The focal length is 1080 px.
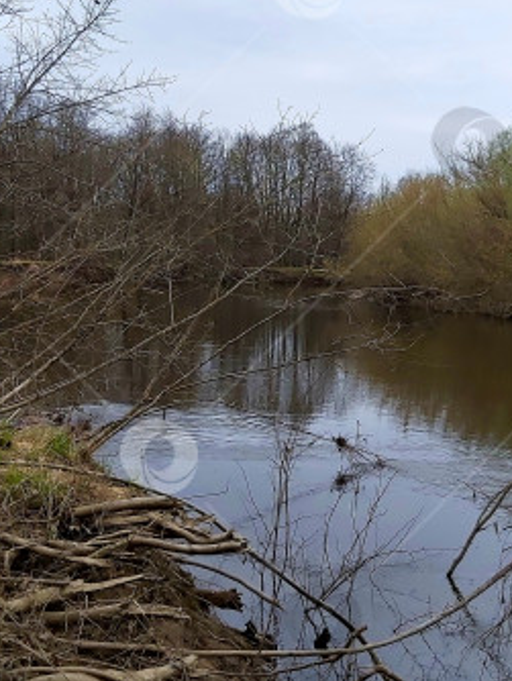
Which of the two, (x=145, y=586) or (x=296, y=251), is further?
(x=296, y=251)

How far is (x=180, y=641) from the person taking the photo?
702 centimetres

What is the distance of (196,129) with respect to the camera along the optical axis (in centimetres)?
944

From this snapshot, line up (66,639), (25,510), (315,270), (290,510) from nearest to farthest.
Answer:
(66,639)
(25,510)
(315,270)
(290,510)

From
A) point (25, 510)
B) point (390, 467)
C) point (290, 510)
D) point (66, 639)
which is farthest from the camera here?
point (390, 467)

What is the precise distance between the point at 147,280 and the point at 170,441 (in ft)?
15.4

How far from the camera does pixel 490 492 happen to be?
38.4ft

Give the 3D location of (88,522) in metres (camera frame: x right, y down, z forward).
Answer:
(-1.15, 1.25, 7.45)

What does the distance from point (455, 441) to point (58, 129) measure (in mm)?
8244

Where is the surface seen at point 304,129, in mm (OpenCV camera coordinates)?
(425, -1828, 9312)

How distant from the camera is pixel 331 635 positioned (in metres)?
8.20

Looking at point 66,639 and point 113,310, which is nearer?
point 66,639

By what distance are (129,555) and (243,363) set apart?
1125 cm

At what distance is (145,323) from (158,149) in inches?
59.4

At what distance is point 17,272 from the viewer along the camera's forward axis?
827 centimetres

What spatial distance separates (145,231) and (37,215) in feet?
3.45

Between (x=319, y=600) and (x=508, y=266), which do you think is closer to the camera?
(x=319, y=600)

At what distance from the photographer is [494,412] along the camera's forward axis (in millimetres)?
16959

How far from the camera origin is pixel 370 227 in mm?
36242

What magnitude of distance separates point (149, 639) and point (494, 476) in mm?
6997

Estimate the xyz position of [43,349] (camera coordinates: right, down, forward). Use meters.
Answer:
(-1.75, 0.07, 8.95)

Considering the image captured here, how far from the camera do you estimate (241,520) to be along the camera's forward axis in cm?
1020

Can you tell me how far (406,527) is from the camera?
34.5ft
